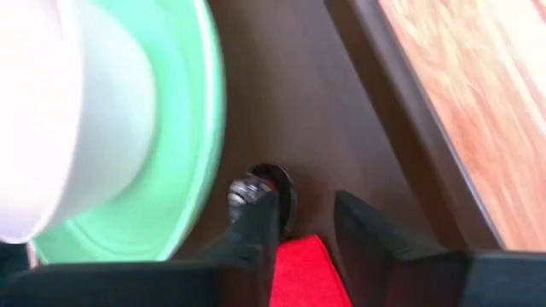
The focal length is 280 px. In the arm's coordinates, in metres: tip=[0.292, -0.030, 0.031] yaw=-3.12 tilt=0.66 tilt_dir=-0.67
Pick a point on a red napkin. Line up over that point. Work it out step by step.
Red napkin: at (299, 277)
Where the gripper would land: (337, 193)
Error right in the image ~ -0.018 m
Error up in the image ~ -0.045 m
Image right, in the arm's axes = (cos(yaw), sin(yaw)) = (cos(-3.12), sin(-3.12)) = (-1.000, -0.022)
Image up, in the arm's axes = (-sin(yaw), cos(yaw)) = (0.022, -1.000)
Move = error right * image right + error up * image up = -0.018 * (-1.000, -0.022) + (-0.045) * (0.022, -1.000) = (0.017, 0.045) m
New position = tip + move = (0.292, -0.030) + (0.017, 0.045) = (0.309, 0.015) m
Length of the move = sqrt(0.017**2 + 0.045**2) = 0.048 m
Already lined up (within 0.02 m)? 0.048 >= 0.02, so no
